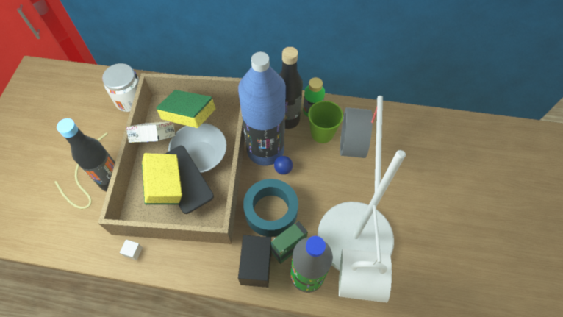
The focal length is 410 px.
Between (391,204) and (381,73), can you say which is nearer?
(391,204)

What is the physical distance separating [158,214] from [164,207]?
0.062 ft

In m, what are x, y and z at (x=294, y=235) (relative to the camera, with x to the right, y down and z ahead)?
(0.024, 0.146, 0.776)

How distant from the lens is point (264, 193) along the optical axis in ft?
2.92

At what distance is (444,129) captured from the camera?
995 millimetres

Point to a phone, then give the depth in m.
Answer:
(190, 182), 0.868 m

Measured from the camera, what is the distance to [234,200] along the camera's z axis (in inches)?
34.18

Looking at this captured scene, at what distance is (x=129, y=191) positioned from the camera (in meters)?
0.91

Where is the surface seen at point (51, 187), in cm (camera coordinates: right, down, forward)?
(-52.7, 6.6, 91.7)

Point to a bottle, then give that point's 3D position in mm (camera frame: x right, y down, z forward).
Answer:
(313,94), at (72, -145, 936)

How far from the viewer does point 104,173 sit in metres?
0.84

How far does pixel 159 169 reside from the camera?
824 mm

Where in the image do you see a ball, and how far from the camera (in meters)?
[283,165], 0.901 meters

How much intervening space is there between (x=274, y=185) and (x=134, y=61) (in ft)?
2.84

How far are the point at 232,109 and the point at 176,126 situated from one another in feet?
0.47

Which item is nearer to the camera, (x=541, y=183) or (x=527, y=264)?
(x=527, y=264)

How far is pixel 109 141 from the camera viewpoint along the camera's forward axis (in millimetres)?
974

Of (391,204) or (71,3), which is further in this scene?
(71,3)

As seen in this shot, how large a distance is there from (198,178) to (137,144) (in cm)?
19.8

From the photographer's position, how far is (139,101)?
3.121 feet

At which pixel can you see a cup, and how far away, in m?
[324,119], 0.981 m
